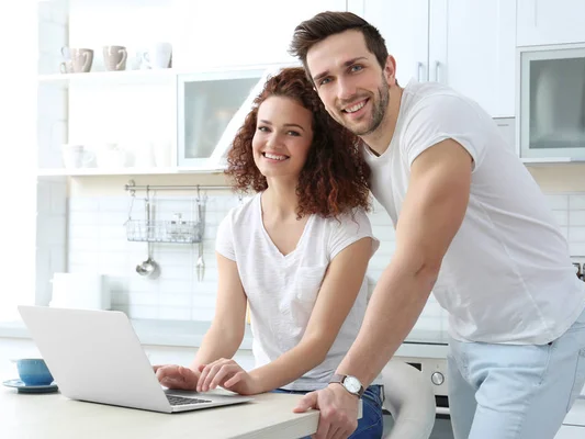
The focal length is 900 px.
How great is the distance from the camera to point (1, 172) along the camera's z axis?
4186 mm

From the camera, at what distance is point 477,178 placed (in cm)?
177

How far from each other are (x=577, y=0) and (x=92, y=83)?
223cm

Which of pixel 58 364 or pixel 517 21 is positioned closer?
pixel 58 364

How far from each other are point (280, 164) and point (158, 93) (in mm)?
2311

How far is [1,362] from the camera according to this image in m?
3.85

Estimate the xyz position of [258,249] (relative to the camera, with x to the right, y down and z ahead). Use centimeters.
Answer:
(-8, 7, 211)

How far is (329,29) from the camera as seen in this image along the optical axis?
1842 millimetres

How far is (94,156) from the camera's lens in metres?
4.18

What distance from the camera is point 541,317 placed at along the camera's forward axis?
181 cm

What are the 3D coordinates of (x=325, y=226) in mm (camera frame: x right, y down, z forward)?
(75, 16, 2052)

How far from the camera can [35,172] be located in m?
4.17

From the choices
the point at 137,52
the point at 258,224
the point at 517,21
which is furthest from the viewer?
the point at 137,52

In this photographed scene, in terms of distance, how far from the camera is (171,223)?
13.8 ft

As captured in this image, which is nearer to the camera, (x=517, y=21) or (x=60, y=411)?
(x=60, y=411)

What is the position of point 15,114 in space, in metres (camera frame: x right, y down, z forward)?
(-1.29, -0.49, 4.19)

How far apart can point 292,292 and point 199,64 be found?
201 centimetres

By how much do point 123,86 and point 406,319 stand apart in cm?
297

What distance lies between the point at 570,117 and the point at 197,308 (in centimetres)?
187

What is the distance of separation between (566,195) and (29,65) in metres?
2.48

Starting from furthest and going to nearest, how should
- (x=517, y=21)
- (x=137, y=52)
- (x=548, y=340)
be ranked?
(x=137, y=52) → (x=517, y=21) → (x=548, y=340)

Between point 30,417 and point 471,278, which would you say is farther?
point 471,278

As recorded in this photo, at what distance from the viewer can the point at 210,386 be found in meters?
1.70
